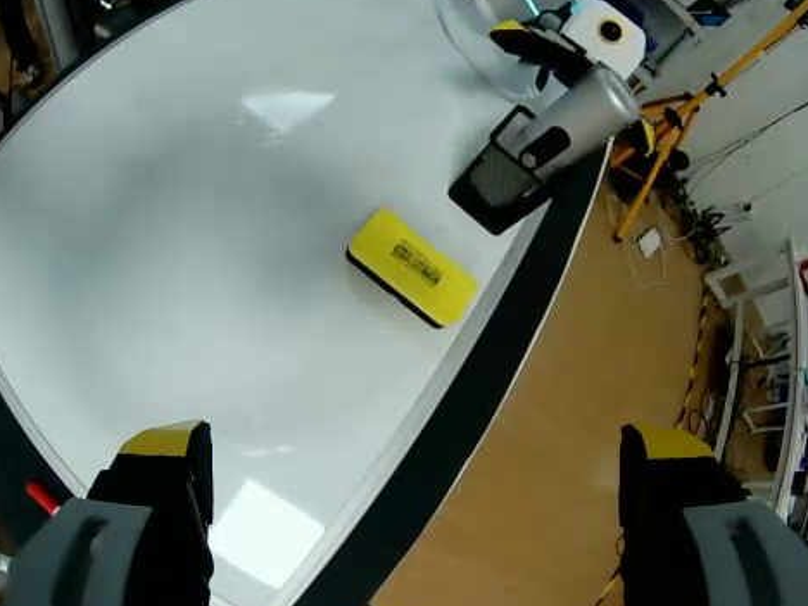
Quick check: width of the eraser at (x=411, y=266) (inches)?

2.1 inches, roughly.

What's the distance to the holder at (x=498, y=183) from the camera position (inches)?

Close to 12.8 inches.

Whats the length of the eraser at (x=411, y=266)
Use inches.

About 4.4 inches.

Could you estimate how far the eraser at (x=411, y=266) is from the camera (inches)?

Somewhere near 11.9 inches.

